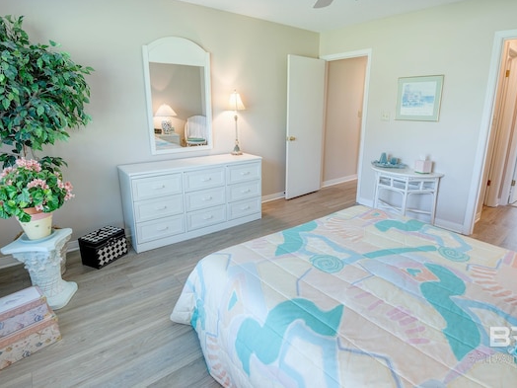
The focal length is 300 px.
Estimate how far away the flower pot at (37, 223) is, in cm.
203.9
